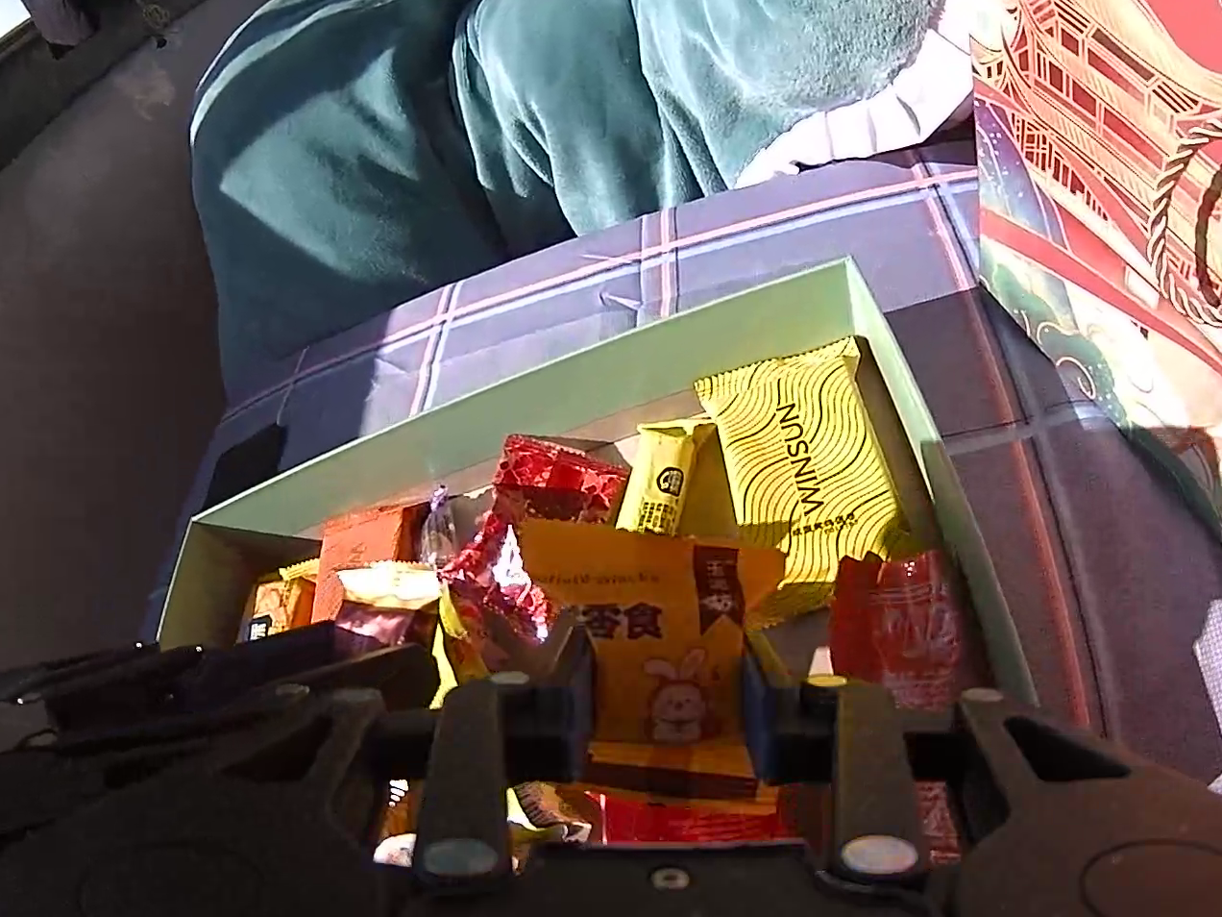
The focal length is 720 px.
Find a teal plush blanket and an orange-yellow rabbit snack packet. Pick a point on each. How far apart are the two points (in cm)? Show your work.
Teal plush blanket: pixel (576, 33), depth ≈ 44.2 cm
Orange-yellow rabbit snack packet: pixel (662, 606), depth ≈ 13.1 cm
Gap in the image plane ≈ 34.5 cm
Depth gap = 44.2 - 13.1 = 31.1 cm
Total distance = sqrt(gap in the image plane^2 + depth gap^2) = sqrt(34.5^2 + 31.1^2) = 46.4 cm
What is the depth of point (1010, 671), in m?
0.179
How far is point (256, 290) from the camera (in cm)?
52.4
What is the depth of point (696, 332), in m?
0.288
